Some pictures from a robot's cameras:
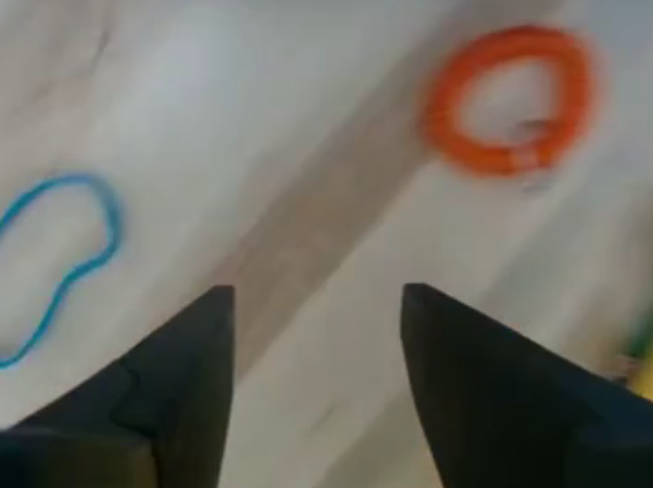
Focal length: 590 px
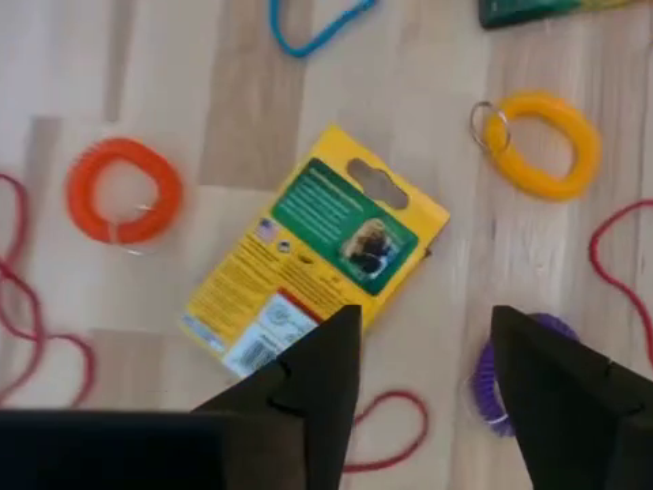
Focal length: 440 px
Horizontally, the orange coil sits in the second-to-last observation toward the right.
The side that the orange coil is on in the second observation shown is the left.
